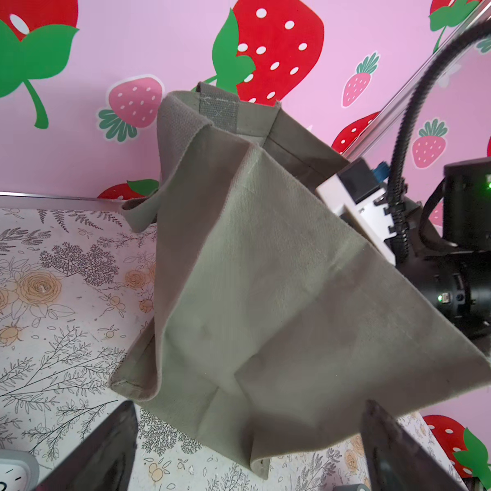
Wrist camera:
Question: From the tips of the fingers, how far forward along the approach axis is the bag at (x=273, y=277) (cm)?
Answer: approximately 11.7 cm

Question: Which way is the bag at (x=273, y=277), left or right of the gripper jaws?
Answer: right

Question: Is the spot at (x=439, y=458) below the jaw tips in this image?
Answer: yes

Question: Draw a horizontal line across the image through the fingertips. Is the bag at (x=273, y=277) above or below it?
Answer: above

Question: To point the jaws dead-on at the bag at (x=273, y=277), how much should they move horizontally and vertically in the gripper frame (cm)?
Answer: 1.6 cm to the right; 2.1 cm down

